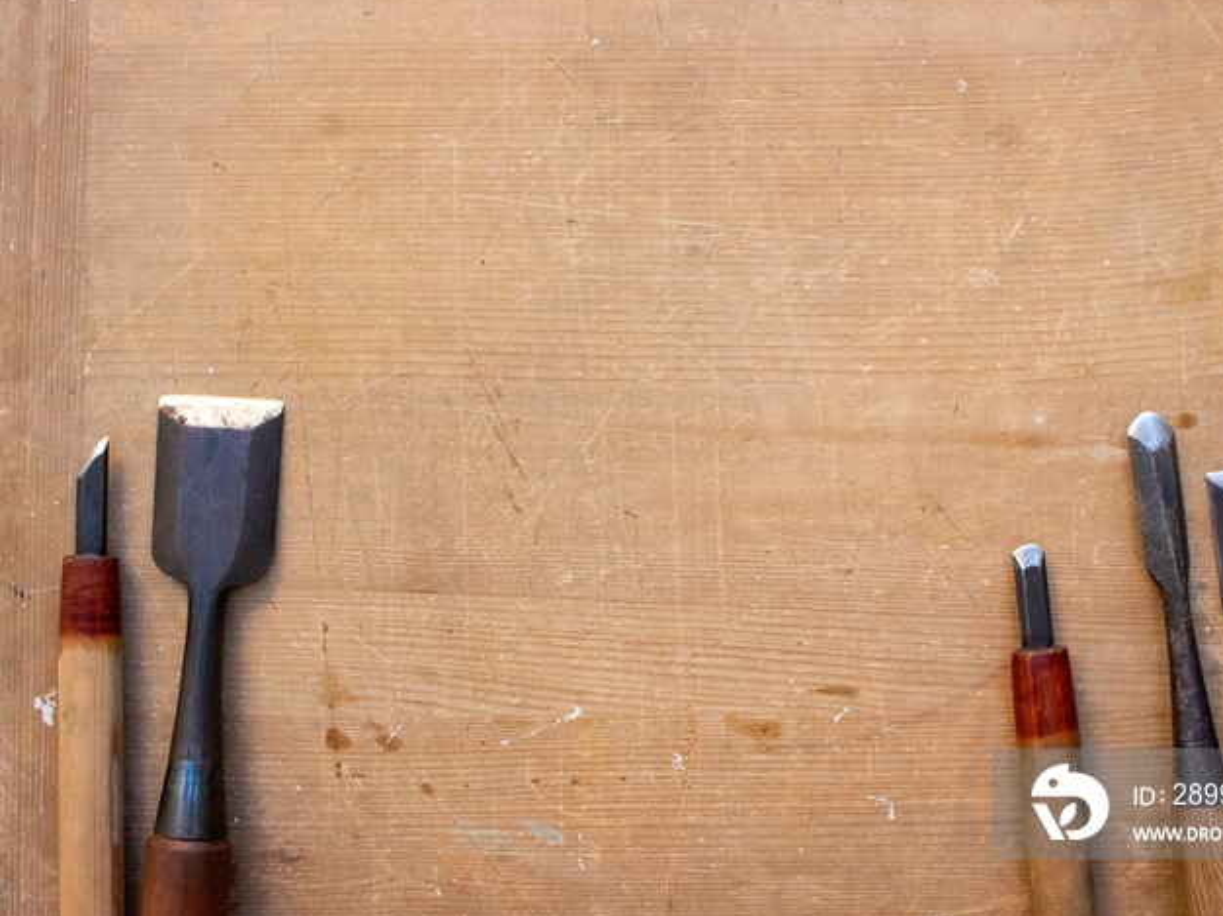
<question>Roughly how far is the graver wooden handle located at (x=88, y=766) from the sharpened steel blade tip located at (x=1159, y=500) in the actual scene?</question>
<answer>0.345 m.</answer>
<question>Work out how far pixel (x=1079, y=774) is from the camera's viewpoint.</question>
<answer>0.451 m.</answer>
<question>Depth estimate for the sharpened steel blade tip located at (x=1159, y=500), please.</question>
<answer>0.450 m.</answer>
<question>what's the real distance pixel (x=747, y=8) to pixel (x=508, y=276)</question>
<answer>0.117 m.</answer>
<question>does the graver wooden handle located at (x=88, y=766) sit further than 0.83 m away from the lens
(Y/N)</question>
<answer>N.</answer>
<question>How far do you reckon pixel (x=946, y=582) is from pixel (x=1079, y=774)?</question>
<answer>0.072 m.</answer>
